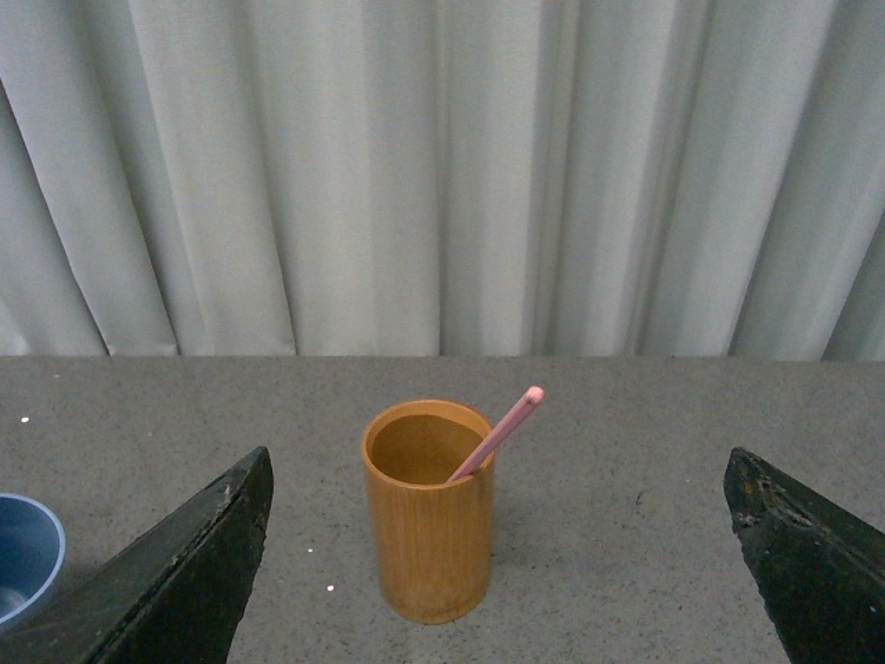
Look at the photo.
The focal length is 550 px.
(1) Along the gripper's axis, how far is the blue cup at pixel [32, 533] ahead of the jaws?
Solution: That'd be 0.167 meters.
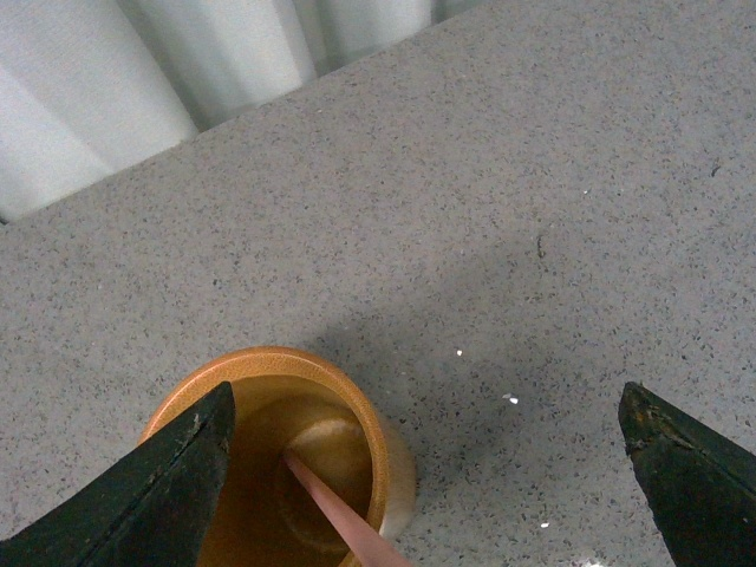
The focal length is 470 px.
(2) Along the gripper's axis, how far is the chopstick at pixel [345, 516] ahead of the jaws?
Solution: That'd be 0.008 meters.
